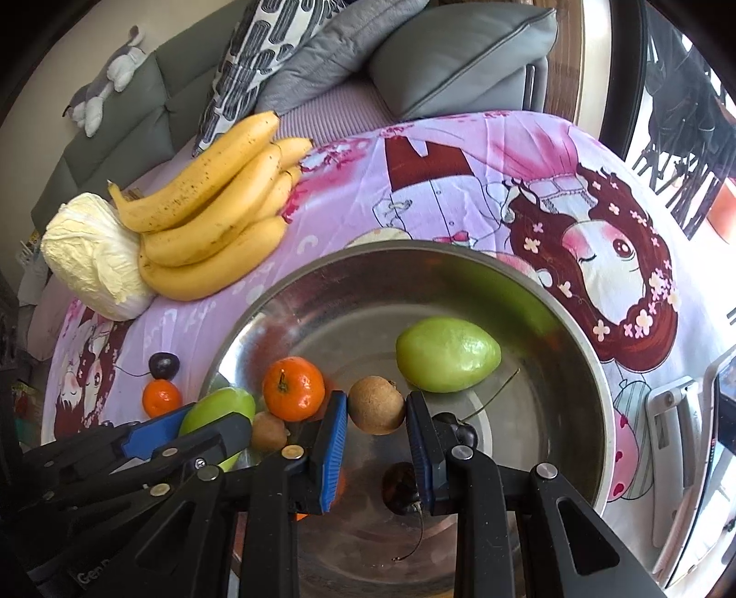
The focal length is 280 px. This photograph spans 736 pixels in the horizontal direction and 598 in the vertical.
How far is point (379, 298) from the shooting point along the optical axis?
0.183 meters

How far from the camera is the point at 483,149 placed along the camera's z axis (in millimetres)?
241

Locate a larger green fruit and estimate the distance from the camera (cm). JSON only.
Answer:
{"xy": [449, 354], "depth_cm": 12.9}

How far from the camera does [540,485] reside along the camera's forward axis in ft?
0.197

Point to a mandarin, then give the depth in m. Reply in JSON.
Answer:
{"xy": [294, 388], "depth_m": 0.147}

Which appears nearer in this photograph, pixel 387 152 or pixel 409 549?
pixel 409 549

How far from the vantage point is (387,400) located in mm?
115

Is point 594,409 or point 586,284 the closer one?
point 594,409

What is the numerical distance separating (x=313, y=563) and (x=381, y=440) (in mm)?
93

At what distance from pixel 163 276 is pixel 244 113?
40.8 centimetres

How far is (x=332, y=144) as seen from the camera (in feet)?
1.037

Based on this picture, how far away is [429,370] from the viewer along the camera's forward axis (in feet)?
0.434

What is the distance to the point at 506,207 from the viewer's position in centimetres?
19.8

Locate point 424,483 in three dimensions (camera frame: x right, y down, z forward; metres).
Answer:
(0.015, 0.047, 0.074)

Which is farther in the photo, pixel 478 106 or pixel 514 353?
pixel 478 106

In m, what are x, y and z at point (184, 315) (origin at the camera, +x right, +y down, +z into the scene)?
(-0.190, -0.009, 0.238)

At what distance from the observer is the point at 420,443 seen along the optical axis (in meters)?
0.087

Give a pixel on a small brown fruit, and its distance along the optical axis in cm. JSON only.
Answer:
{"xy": [376, 404], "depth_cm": 11.4}

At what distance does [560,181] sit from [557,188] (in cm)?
1.3

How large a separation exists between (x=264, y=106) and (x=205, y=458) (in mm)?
541
